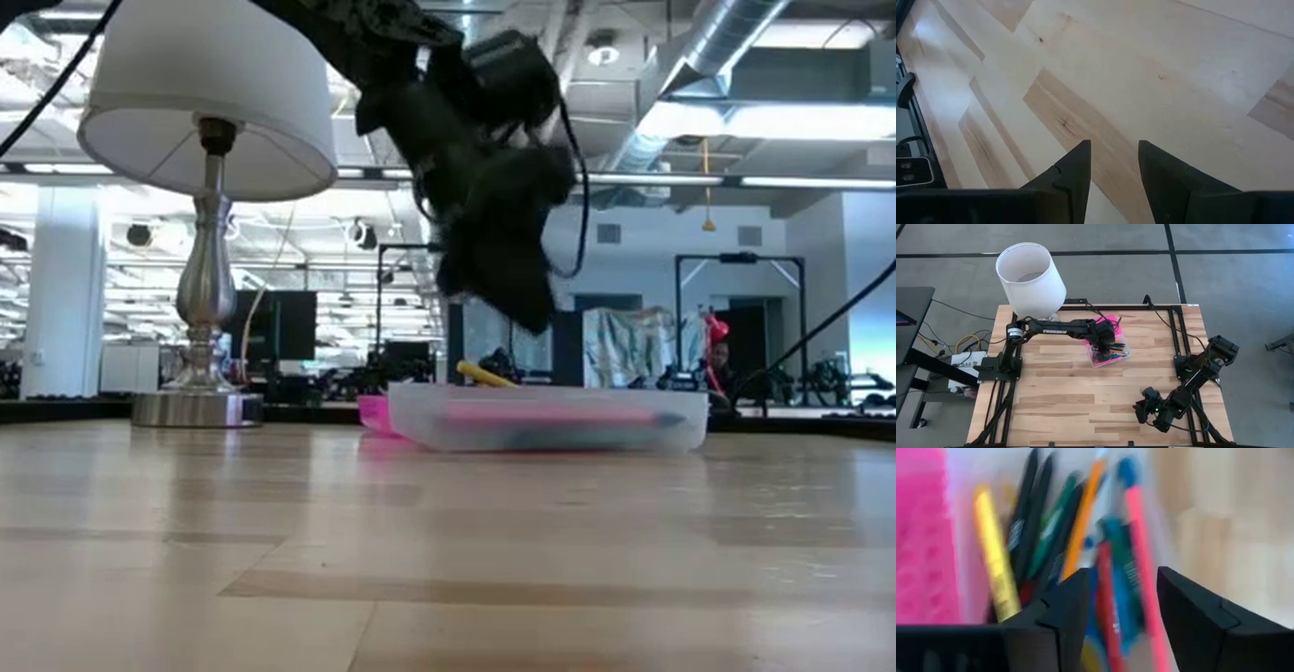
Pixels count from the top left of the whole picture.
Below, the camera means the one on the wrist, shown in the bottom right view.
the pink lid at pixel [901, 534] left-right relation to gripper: left
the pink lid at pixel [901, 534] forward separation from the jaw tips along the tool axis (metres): 0.065
